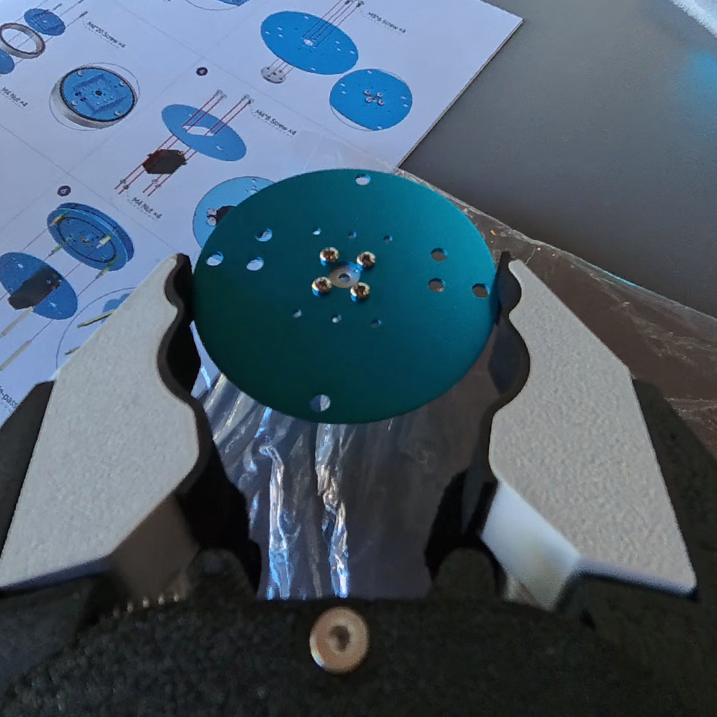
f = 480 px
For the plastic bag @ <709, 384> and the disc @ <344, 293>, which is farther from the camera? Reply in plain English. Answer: That's the plastic bag.
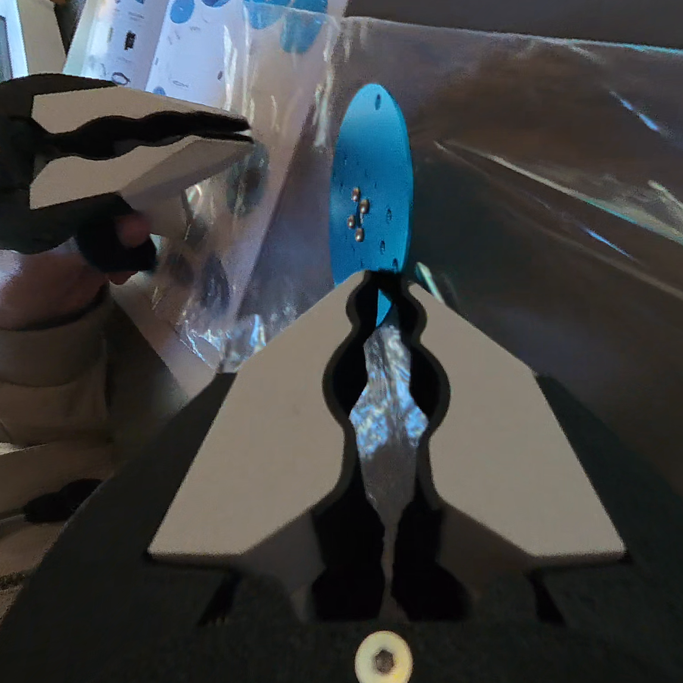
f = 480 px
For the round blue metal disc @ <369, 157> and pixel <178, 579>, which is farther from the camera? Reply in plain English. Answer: That's the round blue metal disc @ <369, 157>.
